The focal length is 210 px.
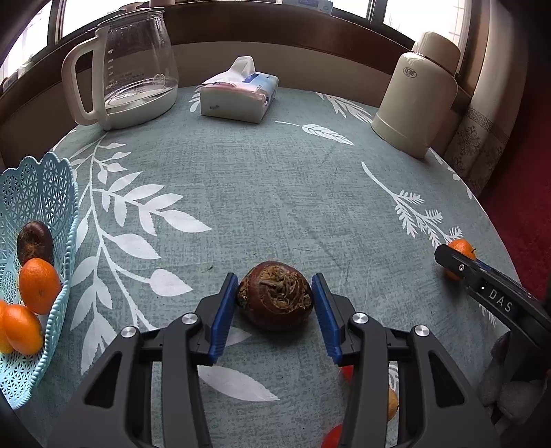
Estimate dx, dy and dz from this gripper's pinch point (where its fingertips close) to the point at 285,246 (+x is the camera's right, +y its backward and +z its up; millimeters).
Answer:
(9, -22, 20)

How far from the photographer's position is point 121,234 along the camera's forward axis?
13.3cm

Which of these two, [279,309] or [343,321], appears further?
[279,309]

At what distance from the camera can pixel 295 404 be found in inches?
3.42

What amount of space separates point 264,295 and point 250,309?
1.2 centimetres

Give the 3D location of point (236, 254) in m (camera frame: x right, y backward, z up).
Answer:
(-0.025, -0.142, -0.019)

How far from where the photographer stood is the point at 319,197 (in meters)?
0.19

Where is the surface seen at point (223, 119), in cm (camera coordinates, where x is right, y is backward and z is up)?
(-6.9, -26.0, 14.7)

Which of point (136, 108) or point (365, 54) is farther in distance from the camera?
point (365, 54)

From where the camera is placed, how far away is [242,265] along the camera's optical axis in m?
0.14

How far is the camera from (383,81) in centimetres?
45.6

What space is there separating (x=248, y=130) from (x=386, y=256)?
21.0cm

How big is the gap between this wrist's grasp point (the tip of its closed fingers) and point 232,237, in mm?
43

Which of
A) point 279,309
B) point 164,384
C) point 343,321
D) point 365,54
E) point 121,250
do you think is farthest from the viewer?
point 365,54

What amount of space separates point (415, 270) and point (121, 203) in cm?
26.6

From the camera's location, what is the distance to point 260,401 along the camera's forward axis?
8.6cm

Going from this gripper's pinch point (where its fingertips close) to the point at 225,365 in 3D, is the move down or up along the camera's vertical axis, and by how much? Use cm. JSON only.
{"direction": "down", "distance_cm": 4.3}

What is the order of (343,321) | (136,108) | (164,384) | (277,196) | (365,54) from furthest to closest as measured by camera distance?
(365,54)
(136,108)
(277,196)
(343,321)
(164,384)

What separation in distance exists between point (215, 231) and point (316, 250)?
75mm

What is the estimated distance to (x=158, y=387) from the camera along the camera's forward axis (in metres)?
0.08

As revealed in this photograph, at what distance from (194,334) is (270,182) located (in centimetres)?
14.6

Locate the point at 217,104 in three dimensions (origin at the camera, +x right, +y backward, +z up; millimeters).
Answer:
(-76, -249, 166)

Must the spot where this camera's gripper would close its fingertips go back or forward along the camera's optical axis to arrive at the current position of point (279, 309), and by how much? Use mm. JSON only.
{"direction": "back", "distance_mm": 29}

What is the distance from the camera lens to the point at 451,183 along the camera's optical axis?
27.4 centimetres

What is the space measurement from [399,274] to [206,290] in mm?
149

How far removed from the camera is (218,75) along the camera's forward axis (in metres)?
0.26

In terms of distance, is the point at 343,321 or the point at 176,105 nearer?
the point at 343,321
